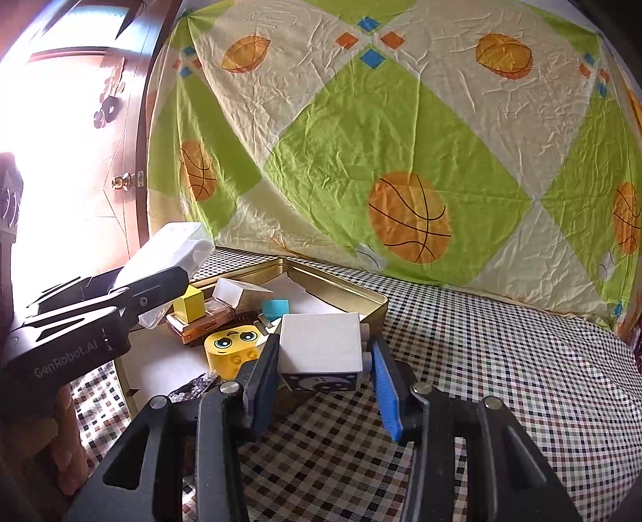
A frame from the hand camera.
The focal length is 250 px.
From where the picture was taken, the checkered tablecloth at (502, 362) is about 24.2 cm away.
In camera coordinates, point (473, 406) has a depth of 6.7 cm.
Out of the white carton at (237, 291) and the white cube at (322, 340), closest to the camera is the white cube.
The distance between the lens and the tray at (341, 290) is 33.8 cm.
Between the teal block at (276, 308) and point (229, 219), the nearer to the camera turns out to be the teal block at (276, 308).
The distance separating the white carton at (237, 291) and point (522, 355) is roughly 38.9 cm.
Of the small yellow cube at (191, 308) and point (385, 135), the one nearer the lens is the small yellow cube at (191, 308).
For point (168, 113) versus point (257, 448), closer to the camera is point (257, 448).
